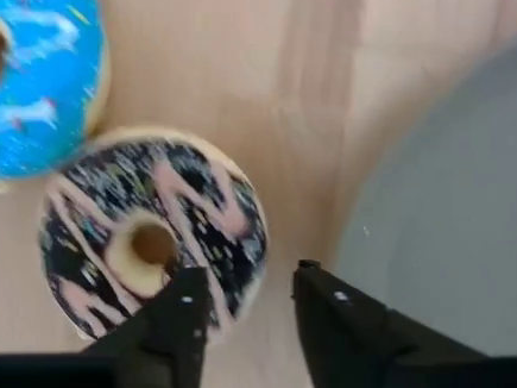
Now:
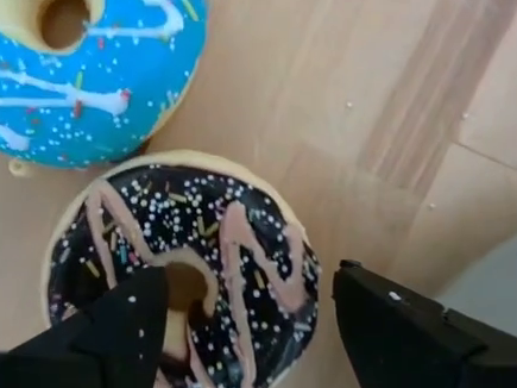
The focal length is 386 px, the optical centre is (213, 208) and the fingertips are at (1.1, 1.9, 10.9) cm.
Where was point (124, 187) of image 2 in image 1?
[72, 174]
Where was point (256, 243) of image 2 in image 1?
[187, 186]
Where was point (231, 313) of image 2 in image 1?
[188, 250]
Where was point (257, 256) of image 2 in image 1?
[191, 196]
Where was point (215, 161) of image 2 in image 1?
[139, 130]
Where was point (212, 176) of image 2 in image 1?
[135, 143]
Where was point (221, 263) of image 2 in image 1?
[165, 209]
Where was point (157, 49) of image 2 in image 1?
[63, 57]
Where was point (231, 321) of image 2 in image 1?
[190, 257]
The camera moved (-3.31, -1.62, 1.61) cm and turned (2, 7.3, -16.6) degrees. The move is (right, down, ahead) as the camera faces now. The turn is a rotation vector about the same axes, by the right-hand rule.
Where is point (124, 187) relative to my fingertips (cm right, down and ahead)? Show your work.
Same point in image 1: (72, 174)
Lens distortion: small
Corrected for the turn = (72, 174) rotated by (-2, -7.3, 16.6) degrees = (30, 138)
Parallax in x = 30 − 124 = -94 px
Pixels from centre = 30 − 213 = -183 px
Depth = (focal length × move right − pixels from centre × move ahead) / parallax = (386 × (-3.31) − (-183) × 1.61) / (-94) = (-1277.66 − (-294.63)) / (-94) = -983.03 / (-94) = 10.5 cm
Right of the camera = (x − centre x) × depth / focal length = (124 − 213) × 10.5 / 386 = -2.4 cm
Down from the camera = (y − centre y) × depth / focal length = (187 − 208) × 10.5 / 386 = -0.6 cm
From the fingertips = (right, down, depth) − fingertips = (-2.4, -0.6, 10.5) − (1.1, 1.9, 10.9) = (-3.5, -2.5, -0.4) cm
Would closing now pinch that exact spot? no
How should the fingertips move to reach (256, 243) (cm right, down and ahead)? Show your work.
Same point in image 1: (187, 186)
Lens distortion: small
Corrected for the turn = (187, 186) rotated by (-2, -7.3, 16.6) degrees = (143, 185)
Parallax in x = 143 − 256 = -113 px
Pixels from centre = 143 − 213 = -70 px
Depth = (focal length × move right − pixels from centre × move ahead) / parallax = (386 × (-3.31) − (-70) × 1.61) / (-113) = (-1277.66 − (-112.7)) / (-113) = -1164.96 / (-113) = 10.3 cm
Right of the camera = (x − centre x) × depth / focal length = (256 − 213) × 10.3 / 386 = 1.1 cm
Down from the camera = (y − centre y) × depth / focal length = (243 − 208) × 10.3 / 386 = 0.9 cm
From the fingertips = (right, down, depth) − fingertips = (1.1, 0.9, 10.3) − (1.1, 1.9, 10.9) = (0.0, -1.0, -0.6) cm
Would closing now pinch that exact spot? maybe
